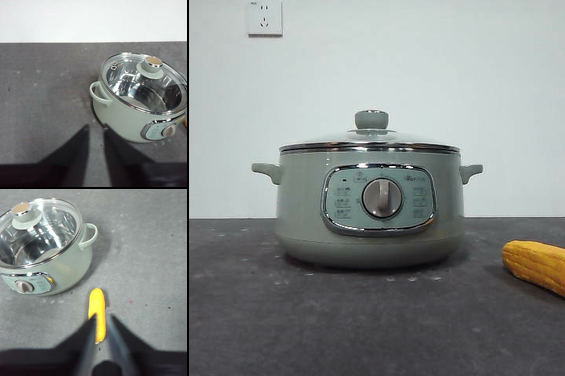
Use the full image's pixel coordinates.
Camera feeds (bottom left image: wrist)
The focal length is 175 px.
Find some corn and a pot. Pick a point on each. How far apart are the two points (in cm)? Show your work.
Corn: pixel (96, 306), depth ≈ 39.6 cm
Pot: pixel (71, 272), depth ≈ 41.2 cm
Difference in the image plane ≈ 9.9 cm
Depth difference = 41.2 - 39.6 = 1.6 cm
Total distance = sqrt(difference in the image plane^2 + depth difference^2) = sqrt(9.9^2 + 1.6^2) = 10.0 cm
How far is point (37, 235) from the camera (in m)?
0.488
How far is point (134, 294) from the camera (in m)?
0.437
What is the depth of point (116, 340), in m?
0.088
